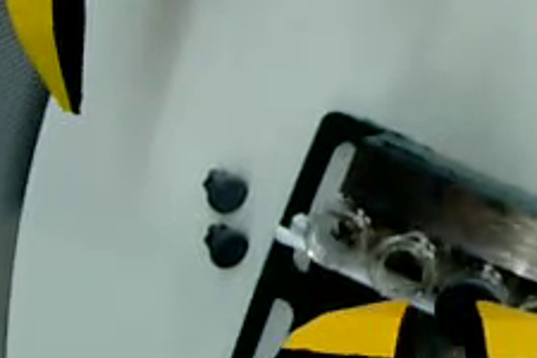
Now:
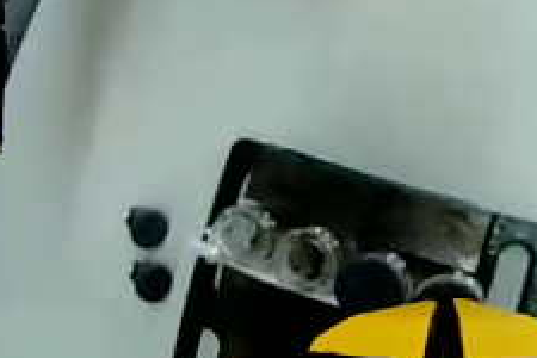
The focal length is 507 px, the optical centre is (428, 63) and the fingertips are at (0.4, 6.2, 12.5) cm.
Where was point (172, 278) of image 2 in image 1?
[248, 246]
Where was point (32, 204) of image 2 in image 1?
[104, 152]
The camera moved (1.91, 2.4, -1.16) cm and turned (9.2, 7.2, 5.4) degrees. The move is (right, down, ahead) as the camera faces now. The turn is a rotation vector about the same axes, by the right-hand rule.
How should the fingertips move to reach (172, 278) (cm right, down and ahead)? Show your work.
Same point in image 1: (248, 246)
Lens distortion: too large to triangulate
Depth by eye ≈ 18.6 cm
Right of the camera ≈ -11.1 cm
Down from the camera ≈ 9.4 cm
Offset = (right, down, depth) - fingertips = (-11.1, 9.4, 18.6) - (0.4, 6.2, 12.5) = (-11.5, 3.2, 6.1) cm
Between the fingers? no
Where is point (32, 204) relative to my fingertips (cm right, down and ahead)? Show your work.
Same point in image 1: (104, 152)
Lens distortion: too large to triangulate
Depth by eye ≈ 20.0 cm
Right of the camera ≈ -21.0 cm
Down from the camera ≈ 7.5 cm
Offset = (right, down, depth) - fingertips = (-21.0, 7.5, 20.0) - (0.4, 6.2, 12.5) = (-21.4, 1.3, 7.5) cm
Between the fingers? no
